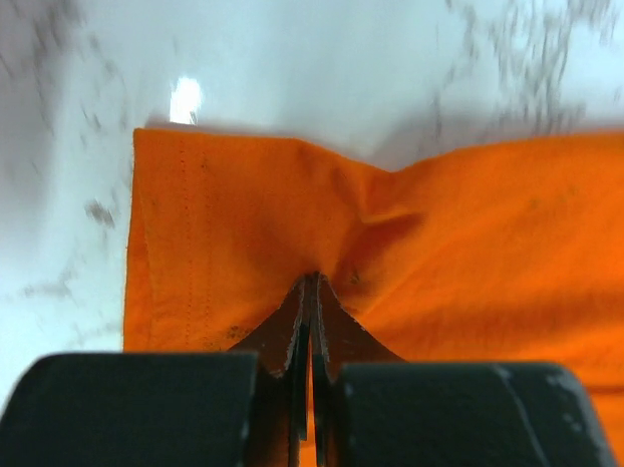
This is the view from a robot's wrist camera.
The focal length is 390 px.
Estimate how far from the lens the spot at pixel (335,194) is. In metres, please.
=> Somewhere near 0.137 metres.
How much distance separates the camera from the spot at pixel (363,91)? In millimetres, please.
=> Maybe 129 millimetres.
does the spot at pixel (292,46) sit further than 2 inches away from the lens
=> Yes.
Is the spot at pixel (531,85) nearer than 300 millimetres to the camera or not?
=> Yes.
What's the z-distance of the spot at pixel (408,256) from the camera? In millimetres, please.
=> Estimated at 144 millimetres.
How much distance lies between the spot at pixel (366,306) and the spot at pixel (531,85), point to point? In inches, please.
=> approx 3.8 inches
